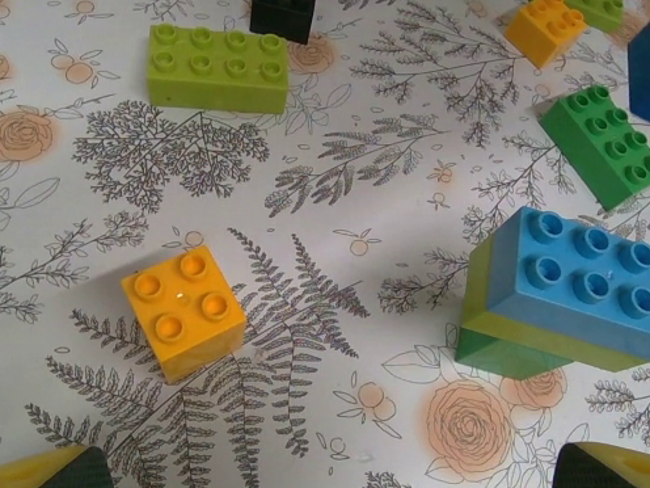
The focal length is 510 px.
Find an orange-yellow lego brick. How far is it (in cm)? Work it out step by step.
Location: (188, 310)
Endpoints: (144, 332), (230, 291)
Size in pixels = sqrt((230 - 144)^2 + (332 - 291)^2) = 95 px
Actual size: about 3.1 cm
Distance from the camera = focal length * actual size / size in pixels = 510 * 3.1 / 95 = 16.6 cm
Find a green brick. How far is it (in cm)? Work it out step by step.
Location: (205, 70)
Endpoints: (148, 63), (287, 74)
Size in pixels = sqrt((287 - 148)^2 + (74 - 63)^2) = 139 px
Actual size: about 6.3 cm
Distance from the camera = focal length * actual size / size in pixels = 510 * 6.3 / 139 = 23.1 cm
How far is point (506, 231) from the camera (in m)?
0.169
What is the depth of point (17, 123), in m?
0.225
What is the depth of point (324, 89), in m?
0.265
